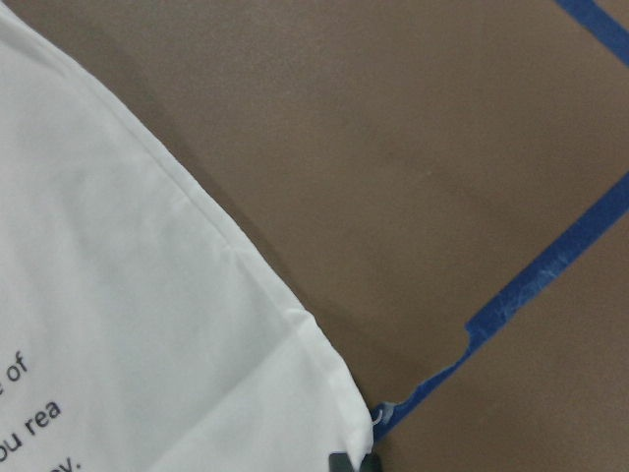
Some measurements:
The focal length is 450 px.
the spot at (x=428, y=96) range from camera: 0.182 m
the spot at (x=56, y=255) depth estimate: 0.192 m
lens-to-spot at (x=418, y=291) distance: 0.175 m
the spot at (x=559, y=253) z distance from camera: 0.170 m
